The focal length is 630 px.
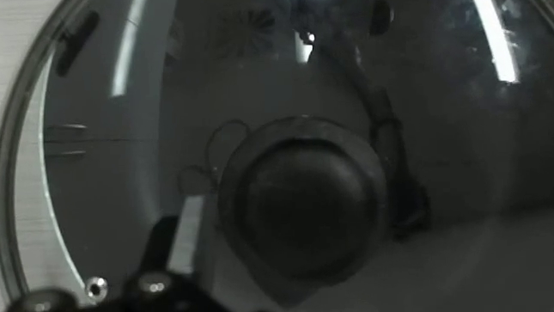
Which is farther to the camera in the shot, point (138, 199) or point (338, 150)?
point (138, 199)

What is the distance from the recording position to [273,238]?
0.205m

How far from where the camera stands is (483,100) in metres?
0.234

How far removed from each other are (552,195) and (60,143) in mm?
189

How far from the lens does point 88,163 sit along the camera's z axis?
0.806ft

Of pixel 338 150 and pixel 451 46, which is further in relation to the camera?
pixel 451 46

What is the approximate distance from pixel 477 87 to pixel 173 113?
0.114 meters

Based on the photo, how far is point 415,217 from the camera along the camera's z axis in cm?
23.7

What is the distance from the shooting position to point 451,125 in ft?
0.769

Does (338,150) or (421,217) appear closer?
(338,150)

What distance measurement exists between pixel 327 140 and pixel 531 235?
0.090m

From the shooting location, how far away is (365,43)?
0.766ft

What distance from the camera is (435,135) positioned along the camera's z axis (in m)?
0.234

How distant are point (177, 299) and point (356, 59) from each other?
0.144 m

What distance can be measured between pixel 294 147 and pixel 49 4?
8.87 inches

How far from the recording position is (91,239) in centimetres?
24.7

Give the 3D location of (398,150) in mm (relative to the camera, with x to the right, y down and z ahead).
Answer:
(45, -2, 234)

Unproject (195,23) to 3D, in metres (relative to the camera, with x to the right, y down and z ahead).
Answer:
(-0.031, -0.050, 0.239)

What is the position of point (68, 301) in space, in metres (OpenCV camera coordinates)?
(-0.036, 0.025, 0.109)

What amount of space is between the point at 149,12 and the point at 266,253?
0.341ft

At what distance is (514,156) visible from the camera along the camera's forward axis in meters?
0.235
